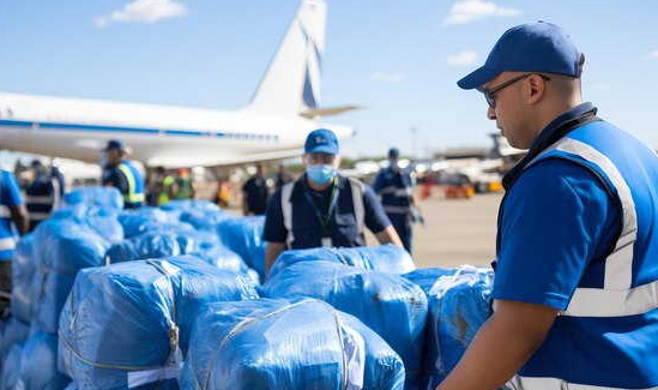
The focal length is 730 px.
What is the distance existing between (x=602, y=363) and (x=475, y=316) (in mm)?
1274

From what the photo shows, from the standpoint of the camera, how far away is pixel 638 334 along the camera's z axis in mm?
1662

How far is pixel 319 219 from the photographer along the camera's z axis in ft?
16.2

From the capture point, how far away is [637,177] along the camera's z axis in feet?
5.51

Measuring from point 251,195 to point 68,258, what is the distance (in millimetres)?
11564

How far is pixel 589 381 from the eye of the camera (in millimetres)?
1660

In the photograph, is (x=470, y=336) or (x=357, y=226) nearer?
(x=470, y=336)

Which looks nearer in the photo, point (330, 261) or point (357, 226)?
point (330, 261)

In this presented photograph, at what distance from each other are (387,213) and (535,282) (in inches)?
344

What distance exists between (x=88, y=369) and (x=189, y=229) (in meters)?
2.35

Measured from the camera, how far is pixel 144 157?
29.6 meters

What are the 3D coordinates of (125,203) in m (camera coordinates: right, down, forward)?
(-2.54, 0.10, 9.02)

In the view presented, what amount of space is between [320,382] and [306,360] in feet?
0.27

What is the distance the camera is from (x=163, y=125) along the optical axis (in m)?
29.3

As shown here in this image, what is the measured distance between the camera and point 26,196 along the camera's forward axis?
11.5 meters

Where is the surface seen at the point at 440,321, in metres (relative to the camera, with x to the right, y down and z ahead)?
(0.46, 0.52, 3.01)

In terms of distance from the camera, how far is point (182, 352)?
313cm

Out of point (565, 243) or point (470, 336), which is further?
point (470, 336)

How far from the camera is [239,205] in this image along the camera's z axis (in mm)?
30658

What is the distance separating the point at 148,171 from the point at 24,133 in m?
6.26

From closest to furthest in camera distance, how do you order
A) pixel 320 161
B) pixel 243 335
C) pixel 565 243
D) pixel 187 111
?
1. pixel 565 243
2. pixel 243 335
3. pixel 320 161
4. pixel 187 111

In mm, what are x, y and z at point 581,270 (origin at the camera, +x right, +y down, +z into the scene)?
(547, 163, 1573)

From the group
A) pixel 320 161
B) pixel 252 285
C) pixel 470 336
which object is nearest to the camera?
pixel 470 336
